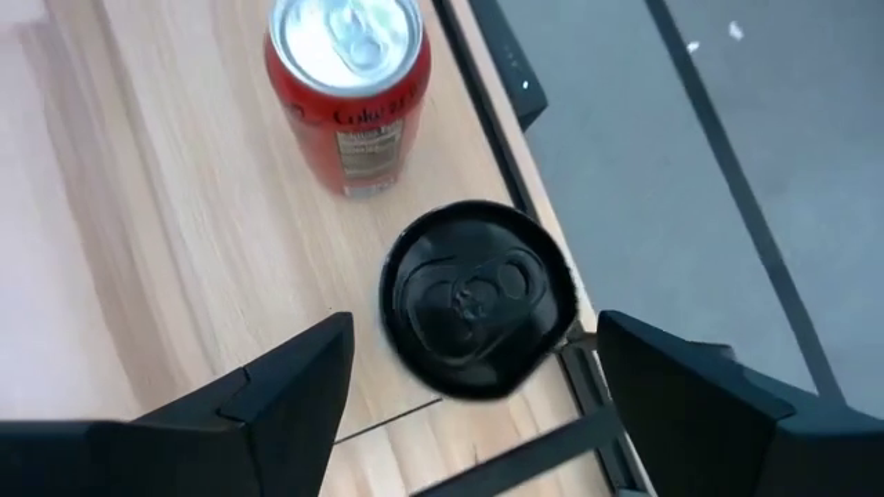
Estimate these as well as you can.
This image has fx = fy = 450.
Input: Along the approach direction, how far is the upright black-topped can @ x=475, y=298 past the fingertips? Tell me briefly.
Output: Close to 14mm.
